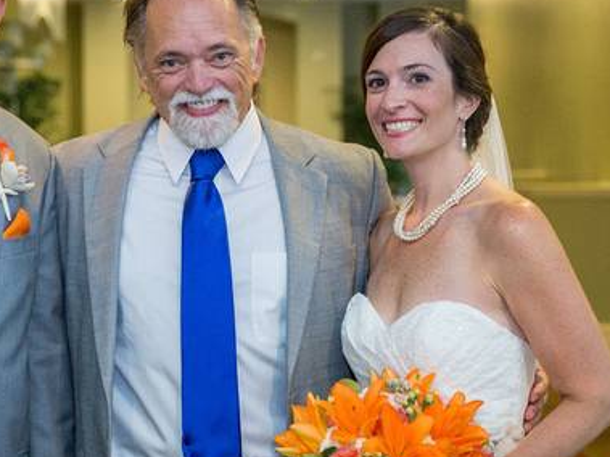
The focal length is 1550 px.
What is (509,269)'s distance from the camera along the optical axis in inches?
104

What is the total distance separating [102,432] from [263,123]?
0.66m

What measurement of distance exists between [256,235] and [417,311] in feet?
1.08

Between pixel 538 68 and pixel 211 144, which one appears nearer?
pixel 211 144

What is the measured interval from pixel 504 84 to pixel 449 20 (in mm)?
12766

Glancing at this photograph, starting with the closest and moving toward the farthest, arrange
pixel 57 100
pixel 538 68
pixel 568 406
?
1. pixel 568 406
2. pixel 538 68
3. pixel 57 100

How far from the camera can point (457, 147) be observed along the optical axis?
285cm

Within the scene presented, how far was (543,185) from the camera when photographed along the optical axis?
11.4 metres

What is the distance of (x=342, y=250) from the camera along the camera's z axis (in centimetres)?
285

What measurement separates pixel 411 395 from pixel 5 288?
0.73 meters

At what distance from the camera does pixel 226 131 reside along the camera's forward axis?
275 centimetres

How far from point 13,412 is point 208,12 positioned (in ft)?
2.59

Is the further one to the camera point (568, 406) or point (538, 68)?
point (538, 68)

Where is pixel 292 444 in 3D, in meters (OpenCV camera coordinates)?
(-0.02, 0.34, 2.47)

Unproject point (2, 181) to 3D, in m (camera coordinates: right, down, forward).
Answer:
(-0.53, -0.08, 2.66)

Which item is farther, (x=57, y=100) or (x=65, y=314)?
(x=57, y=100)

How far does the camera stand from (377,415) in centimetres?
244

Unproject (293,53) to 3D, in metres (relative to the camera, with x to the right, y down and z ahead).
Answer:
(-0.21, -3.18, 28.18)

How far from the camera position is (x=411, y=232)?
2814mm

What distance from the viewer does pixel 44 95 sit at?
40.3 ft

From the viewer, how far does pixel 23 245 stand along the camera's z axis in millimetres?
2693

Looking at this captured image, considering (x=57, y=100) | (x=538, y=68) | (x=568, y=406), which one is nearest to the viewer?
(x=568, y=406)

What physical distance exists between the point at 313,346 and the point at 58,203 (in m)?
0.54
